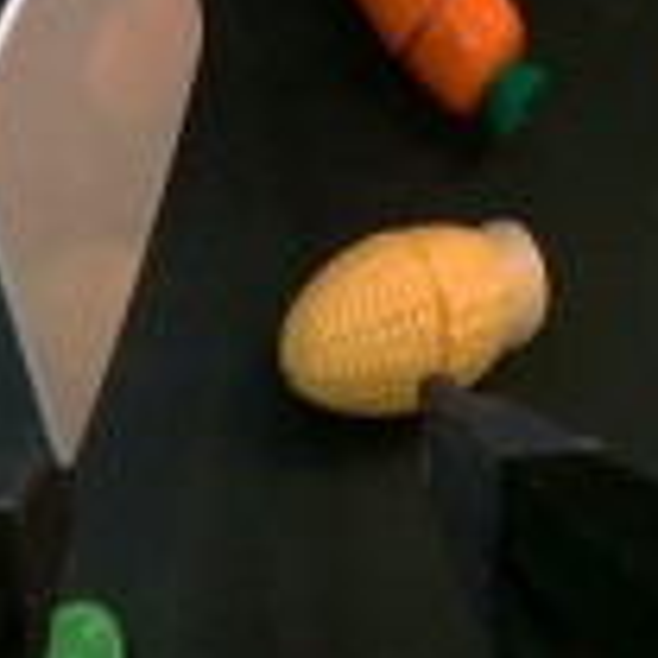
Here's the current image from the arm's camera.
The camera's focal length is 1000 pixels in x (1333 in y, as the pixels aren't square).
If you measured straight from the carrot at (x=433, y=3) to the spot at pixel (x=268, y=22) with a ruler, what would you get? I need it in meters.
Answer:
0.061
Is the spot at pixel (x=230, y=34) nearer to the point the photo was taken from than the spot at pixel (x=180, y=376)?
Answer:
no
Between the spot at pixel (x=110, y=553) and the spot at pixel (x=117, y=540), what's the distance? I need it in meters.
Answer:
0.003
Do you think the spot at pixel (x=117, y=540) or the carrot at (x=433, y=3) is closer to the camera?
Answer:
spot at pixel (x=117, y=540)
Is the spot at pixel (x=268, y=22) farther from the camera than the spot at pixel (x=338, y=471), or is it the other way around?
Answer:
spot at pixel (x=268, y=22)
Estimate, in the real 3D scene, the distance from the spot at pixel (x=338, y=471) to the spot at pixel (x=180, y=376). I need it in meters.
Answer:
0.051
